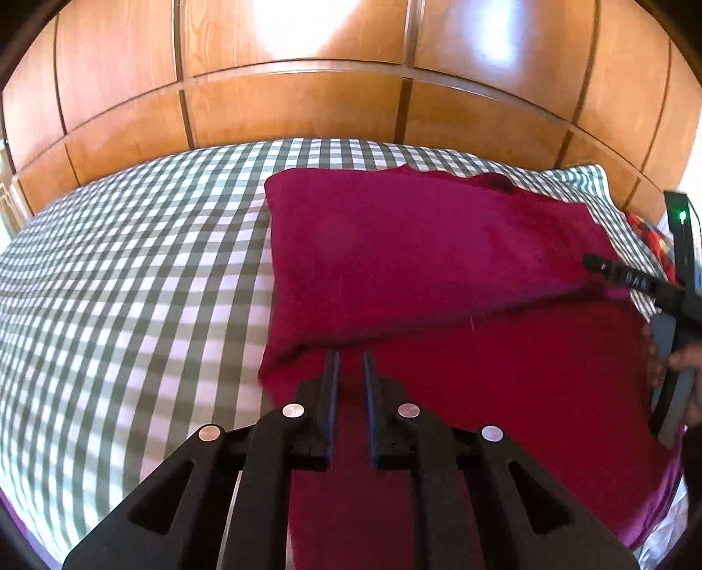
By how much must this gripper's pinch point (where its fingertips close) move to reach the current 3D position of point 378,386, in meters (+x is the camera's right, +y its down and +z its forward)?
(0.011, 0.000, -0.036)

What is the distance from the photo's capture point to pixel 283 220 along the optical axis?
192 millimetres

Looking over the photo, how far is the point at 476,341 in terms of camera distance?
155mm

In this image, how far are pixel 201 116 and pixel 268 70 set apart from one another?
0.491 ft

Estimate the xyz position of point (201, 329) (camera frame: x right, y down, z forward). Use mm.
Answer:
(-99, 25, 160)

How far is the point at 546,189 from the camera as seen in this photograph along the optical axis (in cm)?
35.4

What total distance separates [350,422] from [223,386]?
76 mm

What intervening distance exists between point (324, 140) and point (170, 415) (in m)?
0.381

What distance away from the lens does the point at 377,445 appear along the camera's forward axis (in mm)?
68

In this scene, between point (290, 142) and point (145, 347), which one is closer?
point (145, 347)

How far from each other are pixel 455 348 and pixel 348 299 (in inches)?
2.80

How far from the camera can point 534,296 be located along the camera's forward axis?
169 millimetres

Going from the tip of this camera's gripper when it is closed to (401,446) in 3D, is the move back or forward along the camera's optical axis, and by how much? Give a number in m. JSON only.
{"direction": "back", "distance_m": 0.063}

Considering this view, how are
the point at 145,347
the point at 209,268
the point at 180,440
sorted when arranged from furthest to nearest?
the point at 209,268, the point at 145,347, the point at 180,440

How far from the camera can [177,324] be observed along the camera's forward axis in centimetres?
16.0

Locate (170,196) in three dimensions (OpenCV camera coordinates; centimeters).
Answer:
(-22.3, -11.8, 26.6)

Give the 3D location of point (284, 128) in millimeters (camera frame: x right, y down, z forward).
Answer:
(-113, -283, 395)

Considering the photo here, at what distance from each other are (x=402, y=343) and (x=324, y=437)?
9.0 centimetres

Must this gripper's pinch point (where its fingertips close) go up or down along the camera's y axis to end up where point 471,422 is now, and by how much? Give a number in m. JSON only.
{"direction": "down", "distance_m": 0.037}

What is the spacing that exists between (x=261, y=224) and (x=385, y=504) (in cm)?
23.1

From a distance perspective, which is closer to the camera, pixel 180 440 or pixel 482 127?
pixel 180 440

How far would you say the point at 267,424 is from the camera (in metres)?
0.069

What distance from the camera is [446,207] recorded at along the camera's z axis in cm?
20.7

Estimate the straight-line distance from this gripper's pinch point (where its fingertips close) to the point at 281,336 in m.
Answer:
0.039

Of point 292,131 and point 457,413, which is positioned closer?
point 457,413

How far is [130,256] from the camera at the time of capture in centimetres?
19.9

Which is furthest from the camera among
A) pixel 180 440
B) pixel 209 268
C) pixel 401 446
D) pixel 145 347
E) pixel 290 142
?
pixel 290 142
